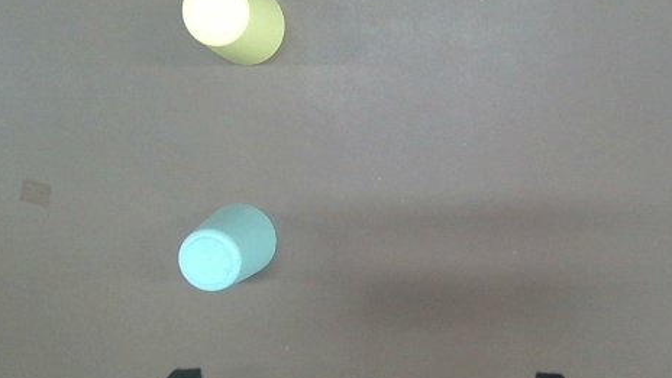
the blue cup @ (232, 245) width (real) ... 6.3 centimeters
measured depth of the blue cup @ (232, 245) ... 48.7 centimeters
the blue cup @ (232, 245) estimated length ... 10.1 centimeters
